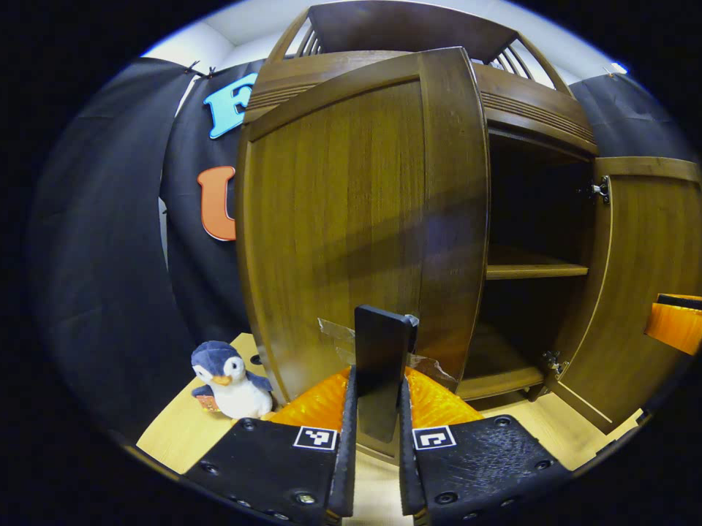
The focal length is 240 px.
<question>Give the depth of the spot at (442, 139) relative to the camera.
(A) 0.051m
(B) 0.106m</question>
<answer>(B)</answer>
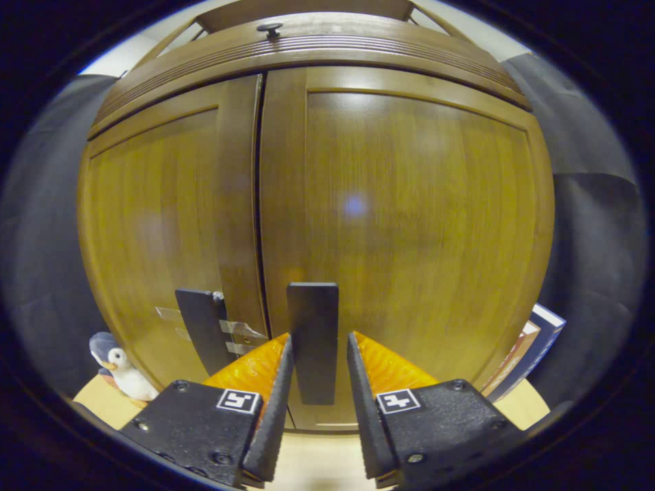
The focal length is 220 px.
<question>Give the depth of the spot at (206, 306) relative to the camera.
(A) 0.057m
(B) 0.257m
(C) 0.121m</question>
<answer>(C)</answer>
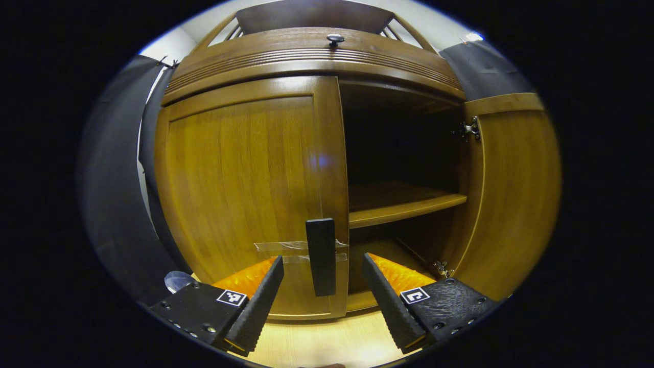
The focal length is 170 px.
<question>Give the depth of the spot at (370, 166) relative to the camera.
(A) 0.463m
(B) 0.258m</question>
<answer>(A)</answer>
